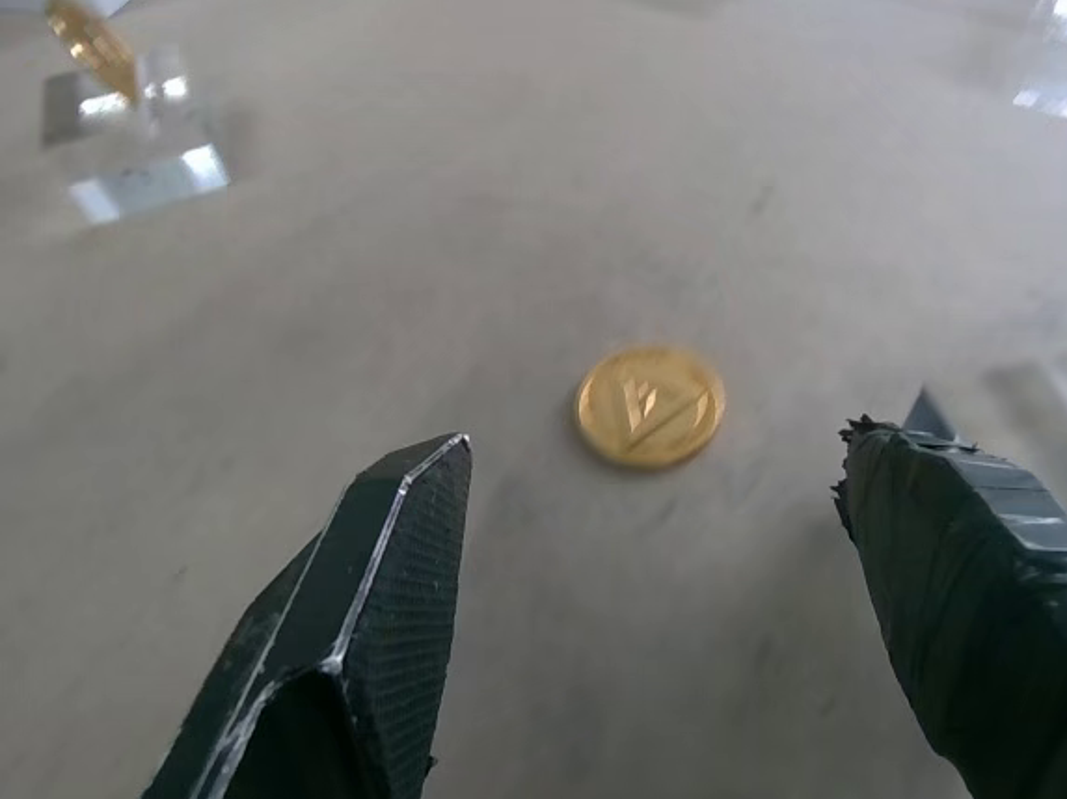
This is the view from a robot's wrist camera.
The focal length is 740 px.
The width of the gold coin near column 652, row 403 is 2 cm.
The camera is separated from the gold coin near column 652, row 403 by 12 cm.
